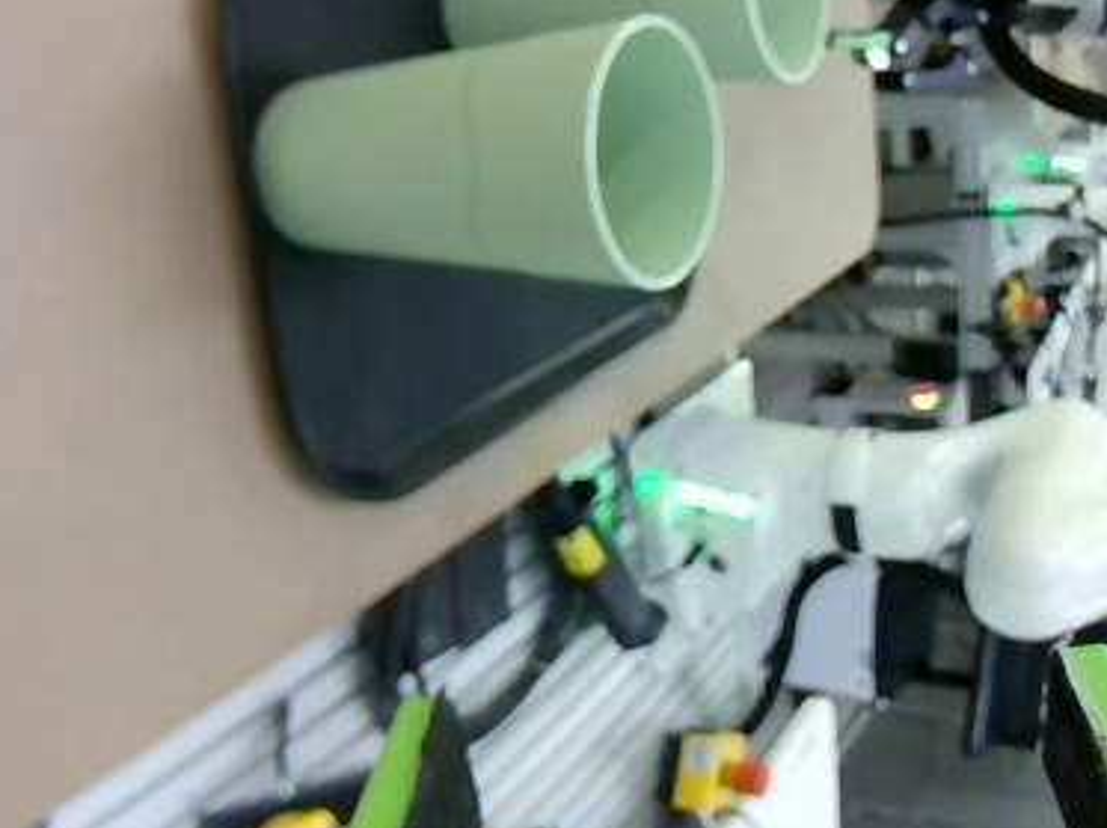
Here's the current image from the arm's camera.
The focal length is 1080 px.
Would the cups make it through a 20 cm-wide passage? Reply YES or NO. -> YES
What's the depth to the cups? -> 32.0 cm
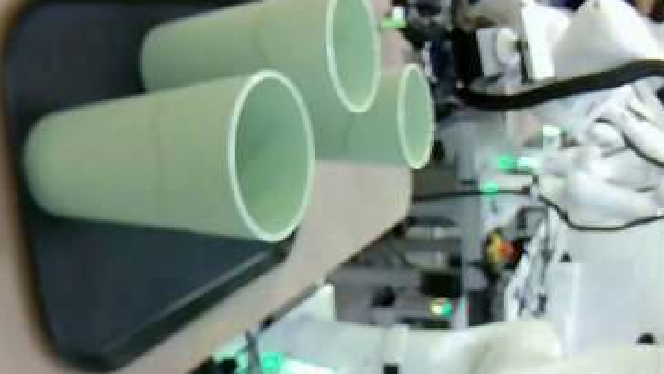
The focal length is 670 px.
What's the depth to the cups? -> 31.9 cm
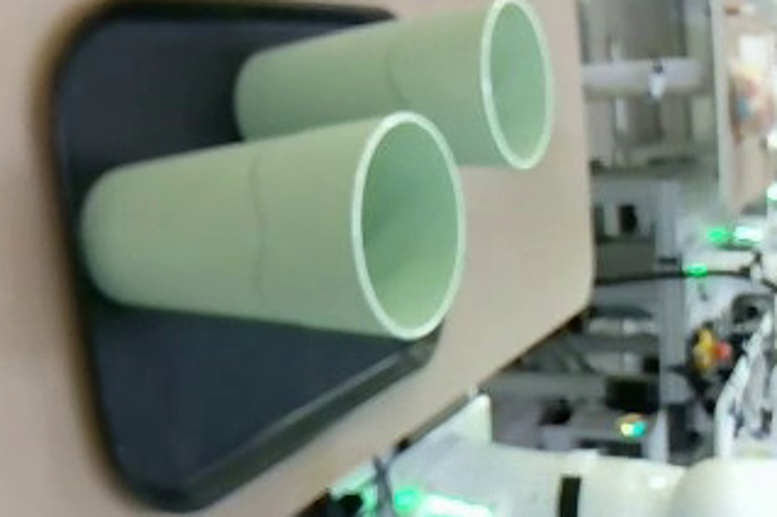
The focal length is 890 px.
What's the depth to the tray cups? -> 32.0 cm
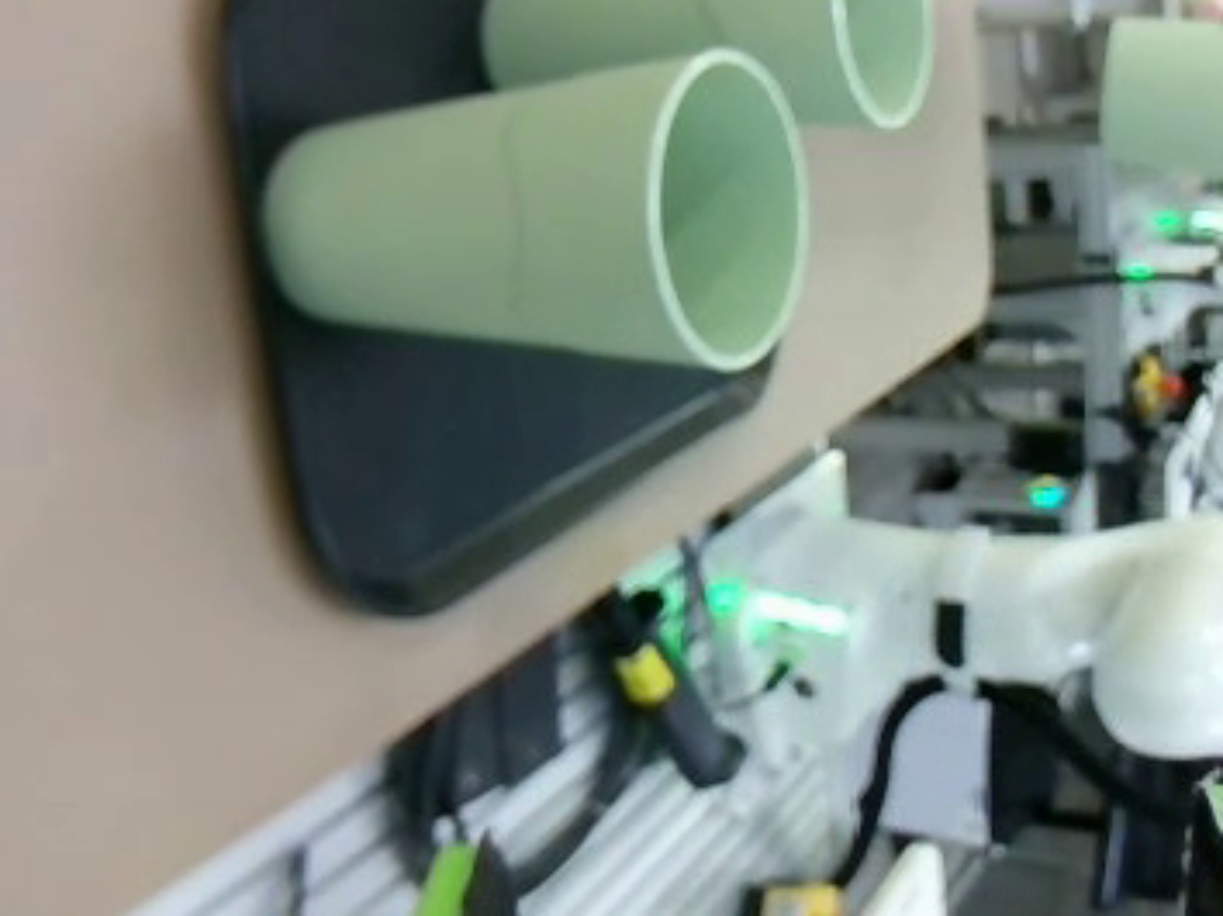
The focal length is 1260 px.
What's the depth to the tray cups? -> 31.9 cm
